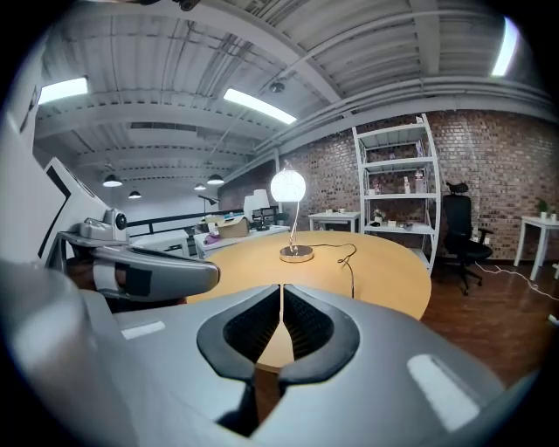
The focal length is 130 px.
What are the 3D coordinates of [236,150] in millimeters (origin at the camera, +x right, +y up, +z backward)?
(-1441, 2228, -3824)

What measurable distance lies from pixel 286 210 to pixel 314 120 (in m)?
2.214

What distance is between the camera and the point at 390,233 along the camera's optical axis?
5.856 ft

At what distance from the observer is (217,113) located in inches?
81.50

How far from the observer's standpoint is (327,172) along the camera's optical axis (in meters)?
2.549

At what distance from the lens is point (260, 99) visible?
1.342 meters

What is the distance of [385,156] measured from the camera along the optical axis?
170.3 centimetres

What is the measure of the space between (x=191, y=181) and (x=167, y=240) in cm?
510.1

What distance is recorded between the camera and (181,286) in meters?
0.078

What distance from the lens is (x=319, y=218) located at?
85.14 inches

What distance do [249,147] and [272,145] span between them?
2.293ft

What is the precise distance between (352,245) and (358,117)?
258.8cm

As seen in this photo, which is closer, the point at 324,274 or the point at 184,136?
the point at 324,274

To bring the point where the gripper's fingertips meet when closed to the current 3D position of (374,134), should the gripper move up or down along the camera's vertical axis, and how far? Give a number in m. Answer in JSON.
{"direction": "up", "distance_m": 1.160}

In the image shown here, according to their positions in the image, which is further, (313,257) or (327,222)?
(327,222)

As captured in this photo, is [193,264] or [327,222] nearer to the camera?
[193,264]

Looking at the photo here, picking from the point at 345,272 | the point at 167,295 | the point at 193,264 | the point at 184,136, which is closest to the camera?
the point at 167,295

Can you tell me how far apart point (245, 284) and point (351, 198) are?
2448mm

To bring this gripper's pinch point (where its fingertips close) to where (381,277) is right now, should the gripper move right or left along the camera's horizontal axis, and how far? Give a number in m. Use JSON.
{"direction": "right", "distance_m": 0.308}

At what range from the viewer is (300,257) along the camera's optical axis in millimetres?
511

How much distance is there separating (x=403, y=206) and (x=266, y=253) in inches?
87.80

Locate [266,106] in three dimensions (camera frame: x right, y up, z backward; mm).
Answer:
(-196, 1560, -1466)

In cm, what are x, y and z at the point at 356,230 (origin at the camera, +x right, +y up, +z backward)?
(135.4, -18.3, -216.6)

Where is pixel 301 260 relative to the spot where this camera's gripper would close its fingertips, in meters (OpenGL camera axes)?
(0.089, -0.110, -0.404)

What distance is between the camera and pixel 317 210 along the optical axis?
2.846 m

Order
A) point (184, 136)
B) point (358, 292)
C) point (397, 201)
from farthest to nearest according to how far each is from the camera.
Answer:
point (184, 136)
point (397, 201)
point (358, 292)

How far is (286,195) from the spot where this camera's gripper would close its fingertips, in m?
0.370
